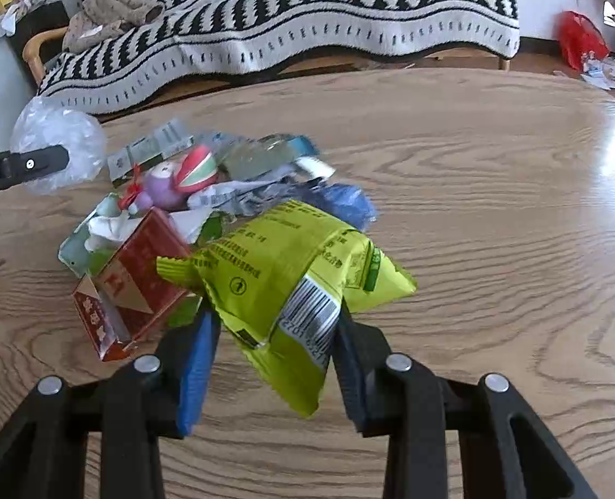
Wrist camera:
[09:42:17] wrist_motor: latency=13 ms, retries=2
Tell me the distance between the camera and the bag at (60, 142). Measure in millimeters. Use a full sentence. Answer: The z-distance from the camera to the bag at (60, 142) is 168 mm.
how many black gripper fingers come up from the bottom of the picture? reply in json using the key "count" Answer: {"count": 2}
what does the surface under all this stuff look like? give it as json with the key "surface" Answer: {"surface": "light brown wood grain"}
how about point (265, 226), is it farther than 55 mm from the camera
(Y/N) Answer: Y
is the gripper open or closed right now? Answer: it's partly open, with its fingers apart on either side of the yellow-green packet.
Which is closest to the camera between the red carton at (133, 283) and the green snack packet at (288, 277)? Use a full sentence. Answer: Between the red carton at (133, 283) and the green snack packet at (288, 277), the one that comes first in depth is the green snack packet.
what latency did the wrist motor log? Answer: the wrist motor logged a latency of 13 ms.
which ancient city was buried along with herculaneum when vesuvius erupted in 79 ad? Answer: pompeii was buried in that eruption too.
